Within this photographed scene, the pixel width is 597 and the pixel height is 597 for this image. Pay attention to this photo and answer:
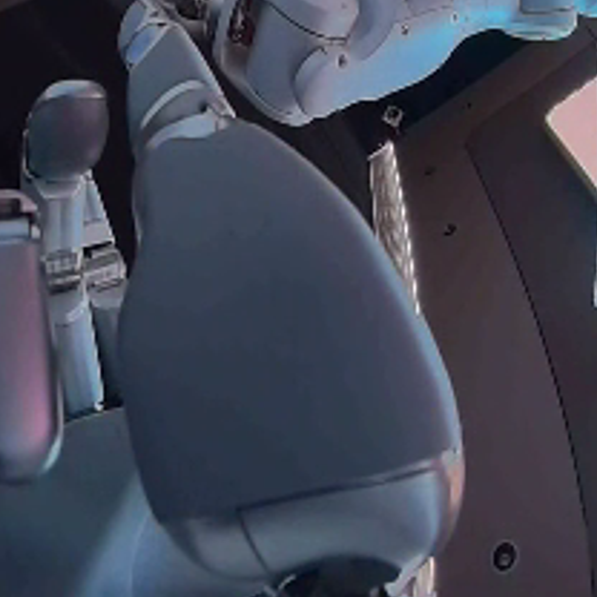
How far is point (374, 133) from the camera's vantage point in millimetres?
2775

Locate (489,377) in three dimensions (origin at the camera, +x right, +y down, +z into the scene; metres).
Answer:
(0.752, 0.269, 1.505)

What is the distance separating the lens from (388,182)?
2.606m

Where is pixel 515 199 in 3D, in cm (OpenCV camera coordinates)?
(115.1, -34.0, 192.3)

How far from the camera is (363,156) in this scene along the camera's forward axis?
2748mm

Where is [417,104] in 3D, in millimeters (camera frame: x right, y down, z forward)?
(951, -1096, 2779)

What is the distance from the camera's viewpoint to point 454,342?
167.1cm

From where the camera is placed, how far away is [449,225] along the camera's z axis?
208.0 cm

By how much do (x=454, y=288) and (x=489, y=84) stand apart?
1.577 metres

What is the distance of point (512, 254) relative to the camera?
1.755 m

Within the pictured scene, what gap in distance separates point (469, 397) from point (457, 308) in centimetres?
37.3

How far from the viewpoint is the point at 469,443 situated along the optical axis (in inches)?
54.74

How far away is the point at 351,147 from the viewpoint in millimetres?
2613

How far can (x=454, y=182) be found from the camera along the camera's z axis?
7.375ft
